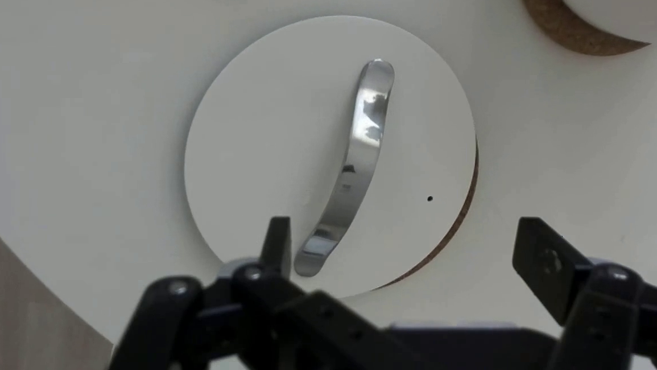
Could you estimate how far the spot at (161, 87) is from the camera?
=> 10.0 inches
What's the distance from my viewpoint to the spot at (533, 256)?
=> 5.7 inches
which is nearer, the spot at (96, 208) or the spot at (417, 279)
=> the spot at (96, 208)
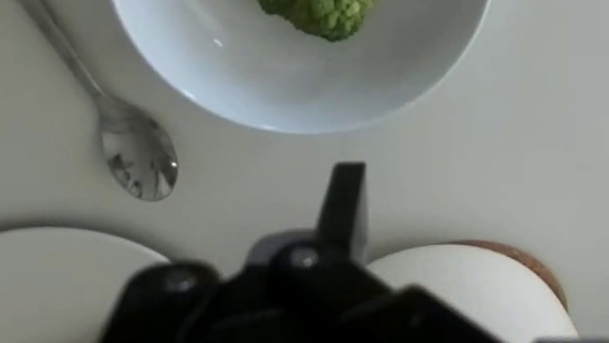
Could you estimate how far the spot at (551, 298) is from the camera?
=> 17.2 inches
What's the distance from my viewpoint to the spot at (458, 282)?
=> 16.4 inches
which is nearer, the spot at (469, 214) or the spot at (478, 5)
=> the spot at (478, 5)
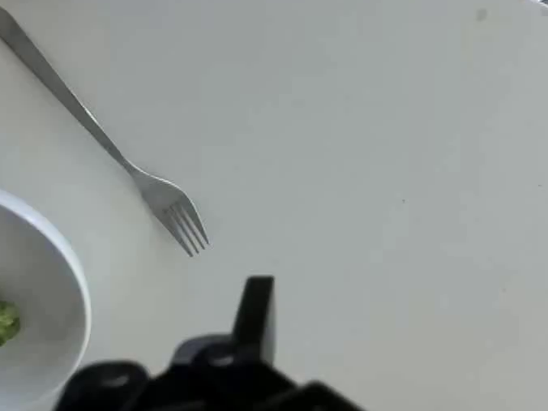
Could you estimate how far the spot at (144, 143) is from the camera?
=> 16.1 inches
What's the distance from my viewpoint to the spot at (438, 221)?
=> 17.9 inches
